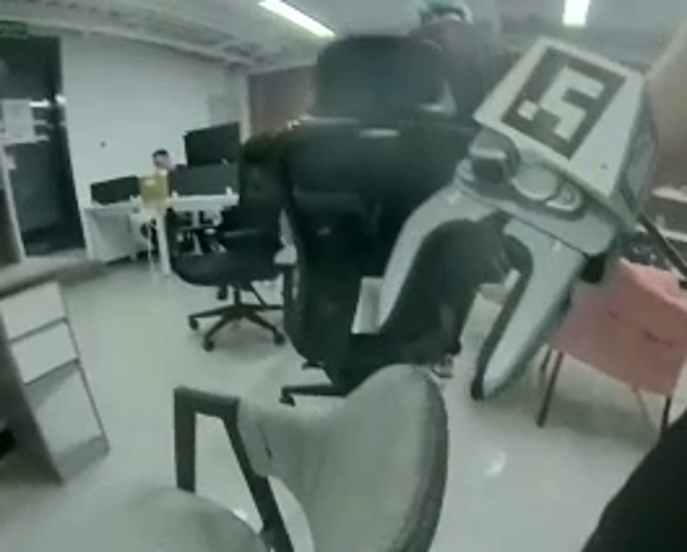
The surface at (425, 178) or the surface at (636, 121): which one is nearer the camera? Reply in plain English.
In the comparison between the surface at (425, 178) and the surface at (636, 121), the closer to the camera is the surface at (636, 121).

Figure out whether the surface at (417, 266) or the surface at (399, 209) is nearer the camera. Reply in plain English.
Measured from the camera, the closer of the surface at (399, 209) and the surface at (417, 266) is the surface at (417, 266).

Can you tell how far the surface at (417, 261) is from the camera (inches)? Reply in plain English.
The camera sees the surface at (417, 261) at a depth of 10.0 inches.

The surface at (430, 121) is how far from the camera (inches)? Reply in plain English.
Relative to the camera, the surface at (430, 121) sits at a depth of 36.4 inches.

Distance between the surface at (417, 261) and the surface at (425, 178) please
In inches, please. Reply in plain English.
The vector from the surface at (417, 261) to the surface at (425, 178) has a length of 29.6 inches.

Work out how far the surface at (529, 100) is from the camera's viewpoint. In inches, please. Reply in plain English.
Looking through the camera, the surface at (529, 100) is about 8.7 inches away.

